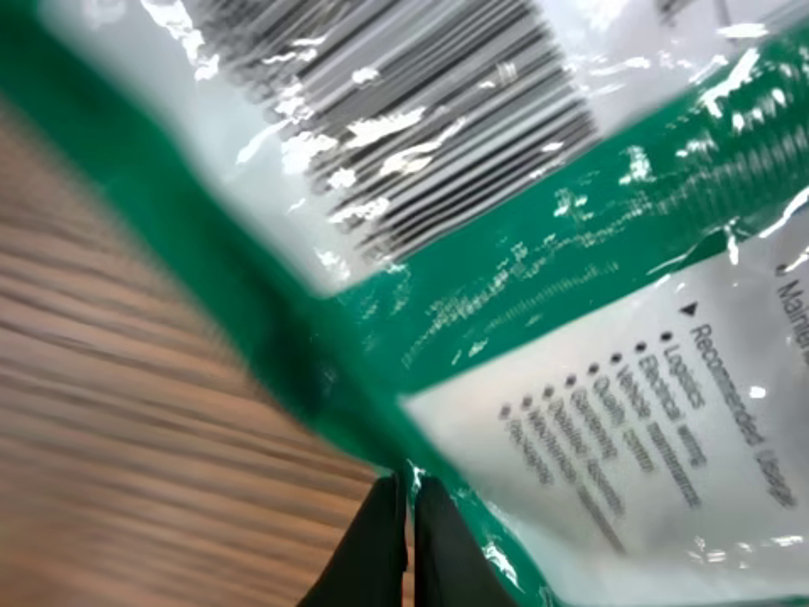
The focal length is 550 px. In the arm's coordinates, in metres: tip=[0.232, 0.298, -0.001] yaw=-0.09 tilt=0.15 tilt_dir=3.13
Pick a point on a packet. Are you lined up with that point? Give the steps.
Packet: at (589, 304)
Going straight down, the gripper lands at: (422, 439)
Gap right in the picture: about 0.030 m
Gap up in the picture: about 0.028 m
Picture right, in the arm's axes = (cos(yaw), sin(yaw)) = (cos(-0.09), sin(-0.09)) = (0.996, -0.090)
Picture up, in the arm's axes = (-sin(yaw), cos(yaw)) = (0.090, 0.996)
Move = gap right * picture right + gap up * picture up = 0.030 * (0.996, -0.090) + 0.028 * (0.090, 0.996) = (0.032, 0.025) m
New position = tip + move = (0.232, 0.298) + (0.032, 0.025) = (0.264, 0.323) m
Length of the move = sqrt(0.032^2 + 0.025^2) = 0.041 m
Lined up (within 0.02 m)? 0.041 >= 0.02, so no
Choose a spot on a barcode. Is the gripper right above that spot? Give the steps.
Barcode: at (427, 110)
Going straight down, the gripper lands at: (422, 439)
Gap right in the picture: about -0.001 m
Gap up in the picture: about 0.061 m
Picture right, in the arm's axes = (cos(yaw), sin(yaw)) = (cos(-0.09), sin(-0.09)) = (0.996, -0.090)
Picture up, in the arm's axes = (-sin(yaw), cos(yaw)) = (0.090, 0.996)
Move = gap right * picture right + gap up * picture up = -0.001 * (0.996, -0.090) + 0.061 * (0.090, 0.996) = (0.004, 0.061) m
New position = tip + move = (0.232, 0.298) + (0.004, 0.061) = (0.236, 0.359) m
Length of the move = sqrt(0.004^2 + 0.061^2) = 0.061 m
Lined up (within 0.02 m)? 0.061 >= 0.02, so no
